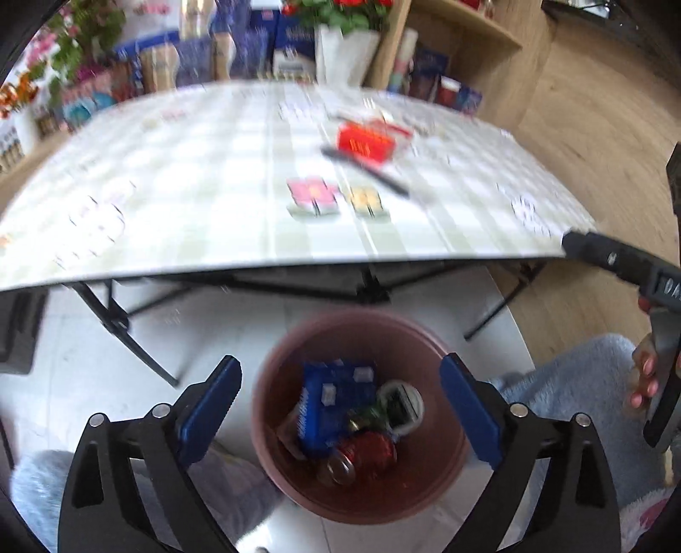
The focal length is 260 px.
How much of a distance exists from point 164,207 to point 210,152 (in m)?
0.093

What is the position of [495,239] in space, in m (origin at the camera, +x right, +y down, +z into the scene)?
(0.147, -0.041, 0.213)

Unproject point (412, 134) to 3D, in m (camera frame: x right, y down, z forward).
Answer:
(0.090, -0.182, 0.275)

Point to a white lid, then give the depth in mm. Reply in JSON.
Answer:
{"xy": [406, 402], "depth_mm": 363}

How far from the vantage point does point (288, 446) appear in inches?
12.67

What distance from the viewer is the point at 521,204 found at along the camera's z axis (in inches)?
11.26

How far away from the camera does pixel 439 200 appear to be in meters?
0.231

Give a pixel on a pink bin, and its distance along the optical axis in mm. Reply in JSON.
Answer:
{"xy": [443, 481], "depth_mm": 210}

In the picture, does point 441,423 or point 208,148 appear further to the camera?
point 441,423

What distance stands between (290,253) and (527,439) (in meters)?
0.149

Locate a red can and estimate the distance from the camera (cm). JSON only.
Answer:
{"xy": [366, 455], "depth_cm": 31.8}

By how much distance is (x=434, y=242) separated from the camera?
0.621 ft

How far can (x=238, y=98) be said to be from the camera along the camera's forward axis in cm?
35.2

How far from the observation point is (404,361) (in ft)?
1.213

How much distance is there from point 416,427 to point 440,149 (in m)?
0.420

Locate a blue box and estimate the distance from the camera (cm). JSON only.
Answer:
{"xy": [336, 404], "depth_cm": 34.9}

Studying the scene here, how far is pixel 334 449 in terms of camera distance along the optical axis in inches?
12.42

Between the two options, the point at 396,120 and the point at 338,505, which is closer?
the point at 338,505

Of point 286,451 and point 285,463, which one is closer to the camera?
point 285,463

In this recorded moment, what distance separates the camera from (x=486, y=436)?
0.062 m

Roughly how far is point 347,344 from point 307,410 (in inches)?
4.36
